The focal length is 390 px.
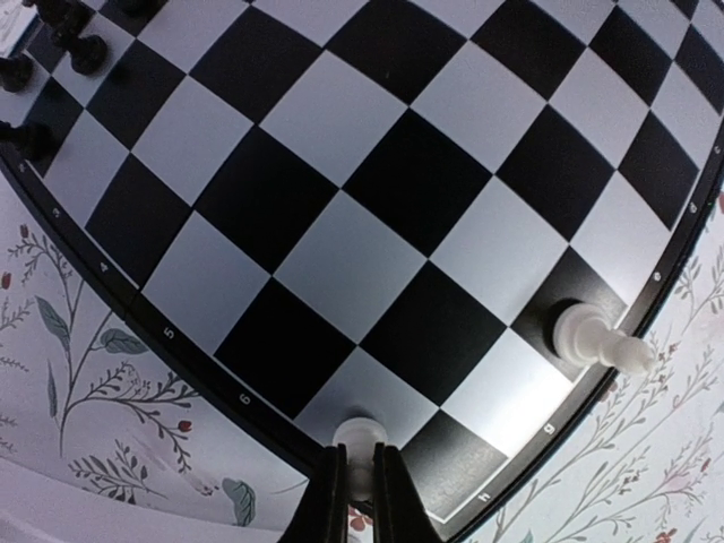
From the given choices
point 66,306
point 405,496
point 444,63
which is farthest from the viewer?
point 66,306

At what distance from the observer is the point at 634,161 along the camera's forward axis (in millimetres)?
103

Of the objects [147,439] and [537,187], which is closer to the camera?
[537,187]

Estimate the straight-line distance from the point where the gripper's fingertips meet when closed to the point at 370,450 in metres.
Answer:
0.005

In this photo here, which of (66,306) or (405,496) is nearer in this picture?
(405,496)

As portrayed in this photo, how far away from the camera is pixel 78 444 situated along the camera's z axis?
131 millimetres

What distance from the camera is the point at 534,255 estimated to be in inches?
4.15

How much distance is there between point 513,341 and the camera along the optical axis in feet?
0.350

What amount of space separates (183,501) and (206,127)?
14.6 centimetres

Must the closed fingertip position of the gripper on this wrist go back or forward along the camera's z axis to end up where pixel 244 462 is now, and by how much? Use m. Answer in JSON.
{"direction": "forward", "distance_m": 0.035}

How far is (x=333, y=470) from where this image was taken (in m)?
0.079

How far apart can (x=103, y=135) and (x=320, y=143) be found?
7.8 centimetres

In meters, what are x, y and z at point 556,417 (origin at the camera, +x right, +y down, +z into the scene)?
(0.064, 0.049, 0.107)

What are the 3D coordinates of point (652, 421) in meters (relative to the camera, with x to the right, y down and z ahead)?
(0.125, 0.066, 0.123)

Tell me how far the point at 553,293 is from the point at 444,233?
3.9cm

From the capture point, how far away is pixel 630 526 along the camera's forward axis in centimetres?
12.5

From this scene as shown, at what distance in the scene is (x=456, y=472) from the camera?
4.29 inches

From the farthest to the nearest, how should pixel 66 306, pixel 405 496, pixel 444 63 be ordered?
pixel 66 306
pixel 444 63
pixel 405 496

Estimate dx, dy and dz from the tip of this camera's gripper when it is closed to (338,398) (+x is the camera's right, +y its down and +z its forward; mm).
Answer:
(-6, -13, 16)

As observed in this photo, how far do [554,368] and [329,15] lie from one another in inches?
5.17

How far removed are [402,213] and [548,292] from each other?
50 millimetres

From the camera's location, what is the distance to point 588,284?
0.345ft

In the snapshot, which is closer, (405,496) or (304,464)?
(405,496)

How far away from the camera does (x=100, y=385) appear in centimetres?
12.9

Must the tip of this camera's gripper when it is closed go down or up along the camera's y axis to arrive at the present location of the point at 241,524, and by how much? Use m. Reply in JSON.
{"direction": "down", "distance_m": 0.054}

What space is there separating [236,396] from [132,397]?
5.6 centimetres

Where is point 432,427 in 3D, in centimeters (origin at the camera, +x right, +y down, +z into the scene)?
(2.2, 4.9, 10.9)
